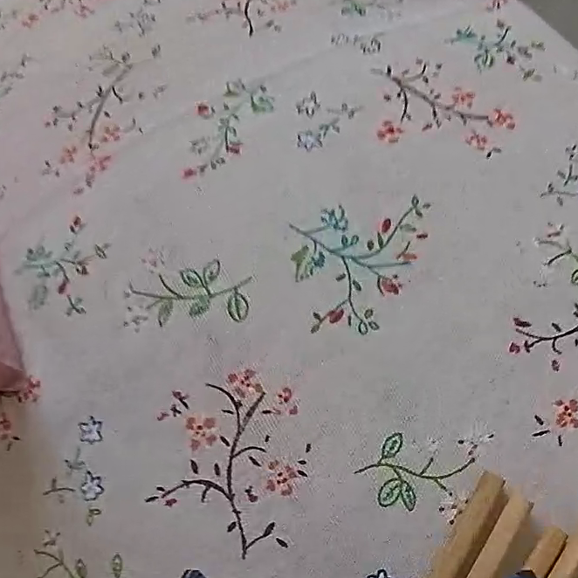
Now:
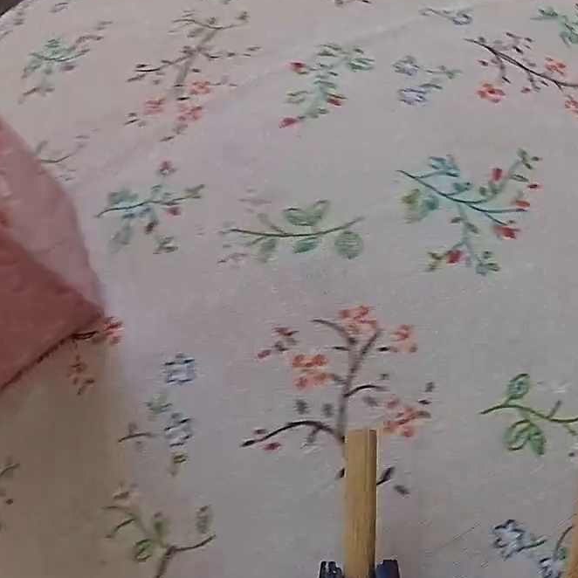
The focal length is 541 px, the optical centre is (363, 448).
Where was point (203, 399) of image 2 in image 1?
[111, 458]
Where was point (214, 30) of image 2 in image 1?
[127, 67]
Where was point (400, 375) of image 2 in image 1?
[281, 436]
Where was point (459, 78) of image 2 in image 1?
[360, 116]
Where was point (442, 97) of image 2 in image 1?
[339, 140]
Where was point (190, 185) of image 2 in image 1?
[98, 243]
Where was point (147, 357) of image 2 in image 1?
[63, 417]
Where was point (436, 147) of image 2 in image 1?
[328, 197]
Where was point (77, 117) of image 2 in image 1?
out of view
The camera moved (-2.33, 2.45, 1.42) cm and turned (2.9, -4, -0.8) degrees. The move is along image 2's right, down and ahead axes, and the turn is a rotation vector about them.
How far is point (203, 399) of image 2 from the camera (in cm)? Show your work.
Match in image 1: (111, 458)
Lens distortion: too large to triangulate
Estimated depth ≈ 15.1 cm
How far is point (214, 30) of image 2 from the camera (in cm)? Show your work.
Match in image 1: (127, 67)
Lens distortion: too large to triangulate
Estimated depth ≈ 17.9 cm
